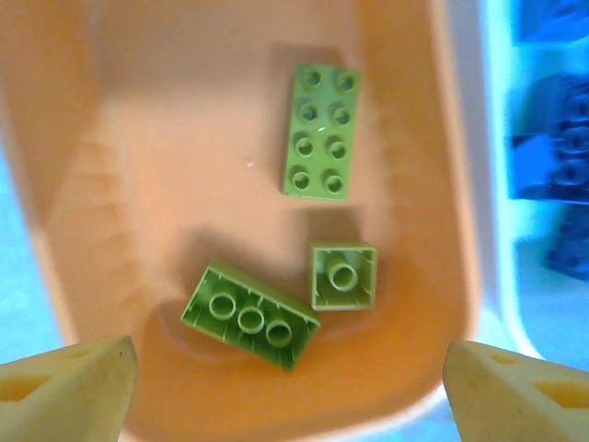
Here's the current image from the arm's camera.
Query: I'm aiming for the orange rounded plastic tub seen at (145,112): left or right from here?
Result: Left, that's it.
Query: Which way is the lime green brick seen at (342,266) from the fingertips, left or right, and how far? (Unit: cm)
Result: Best guess: 2.6 centimeters to the right.
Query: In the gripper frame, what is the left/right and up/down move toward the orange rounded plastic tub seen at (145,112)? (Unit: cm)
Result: It's 7.6 centimeters to the left and 4.2 centimeters up.
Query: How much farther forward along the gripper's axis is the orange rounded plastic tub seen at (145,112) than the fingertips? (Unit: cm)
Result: 12.4 centimeters forward.
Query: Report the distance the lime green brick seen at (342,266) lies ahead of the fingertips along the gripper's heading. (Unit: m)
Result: Around 0.088 meters forward.
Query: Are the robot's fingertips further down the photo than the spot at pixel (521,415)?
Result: No.
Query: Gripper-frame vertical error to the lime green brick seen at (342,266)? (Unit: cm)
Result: The TCP, moving up or down in the gripper's frame to center on the lime green brick seen at (342,266), needs to go 2.9 centimeters down.
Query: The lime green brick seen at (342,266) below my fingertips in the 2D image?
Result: No.
